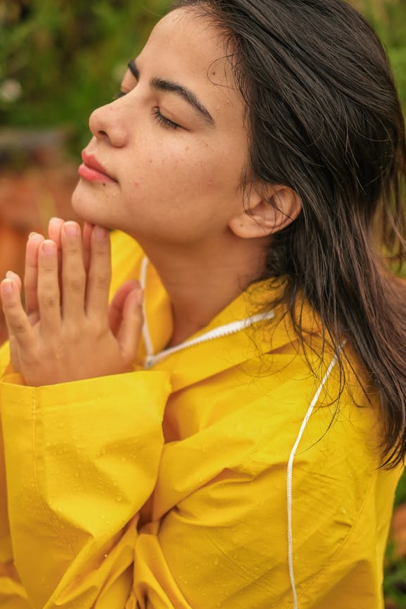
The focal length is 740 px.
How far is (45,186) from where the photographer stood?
326 centimetres

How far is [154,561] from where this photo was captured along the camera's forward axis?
1.45m

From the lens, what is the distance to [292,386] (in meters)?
1.48

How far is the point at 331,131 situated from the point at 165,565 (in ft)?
2.91

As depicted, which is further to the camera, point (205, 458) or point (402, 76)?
point (402, 76)

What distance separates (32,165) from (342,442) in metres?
2.46

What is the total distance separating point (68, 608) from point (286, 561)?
0.42m

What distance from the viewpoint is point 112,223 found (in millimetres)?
1486

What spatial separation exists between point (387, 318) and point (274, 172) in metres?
0.39

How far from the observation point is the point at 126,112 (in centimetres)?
145

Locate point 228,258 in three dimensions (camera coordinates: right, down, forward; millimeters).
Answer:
(55, -99, 1615)

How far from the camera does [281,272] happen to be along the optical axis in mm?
1593

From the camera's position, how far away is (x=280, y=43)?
137cm

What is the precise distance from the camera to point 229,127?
1.41m

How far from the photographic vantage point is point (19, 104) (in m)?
3.68

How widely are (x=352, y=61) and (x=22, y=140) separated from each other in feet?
7.64

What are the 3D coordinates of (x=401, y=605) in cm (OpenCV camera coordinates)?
(57, 86, 213)

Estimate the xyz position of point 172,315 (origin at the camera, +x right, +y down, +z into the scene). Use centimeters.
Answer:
(-7, 3, 184)

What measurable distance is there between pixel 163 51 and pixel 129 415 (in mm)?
707

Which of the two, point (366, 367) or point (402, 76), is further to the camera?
point (402, 76)
